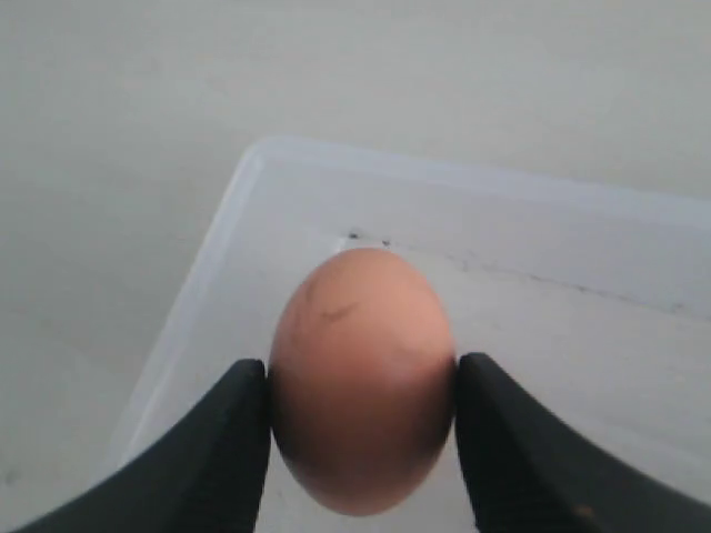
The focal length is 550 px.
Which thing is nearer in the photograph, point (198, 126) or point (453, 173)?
point (453, 173)

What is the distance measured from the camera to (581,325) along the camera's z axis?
16.0 cm

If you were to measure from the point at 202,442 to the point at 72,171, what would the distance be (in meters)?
0.217

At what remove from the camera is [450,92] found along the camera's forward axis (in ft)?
0.665

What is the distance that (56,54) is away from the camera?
0.970ft

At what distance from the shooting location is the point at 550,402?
0.157m

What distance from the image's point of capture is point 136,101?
26.1cm

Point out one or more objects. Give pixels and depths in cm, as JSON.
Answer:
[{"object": "brown egg", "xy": [361, 383], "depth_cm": 10.0}]

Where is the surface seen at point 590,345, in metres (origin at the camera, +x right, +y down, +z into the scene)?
(0.068, 0.029, 0.158)

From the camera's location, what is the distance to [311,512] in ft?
0.557

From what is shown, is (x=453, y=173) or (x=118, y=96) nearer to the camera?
(x=453, y=173)

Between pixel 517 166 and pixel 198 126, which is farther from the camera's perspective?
pixel 198 126

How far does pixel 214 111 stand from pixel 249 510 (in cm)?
18.1

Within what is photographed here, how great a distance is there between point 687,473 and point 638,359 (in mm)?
30

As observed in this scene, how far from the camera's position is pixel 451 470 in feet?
0.526

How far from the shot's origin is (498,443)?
9.1 centimetres

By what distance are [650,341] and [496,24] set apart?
0.124m

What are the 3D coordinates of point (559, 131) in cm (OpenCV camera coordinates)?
(6.8, -3.8, 18.3)
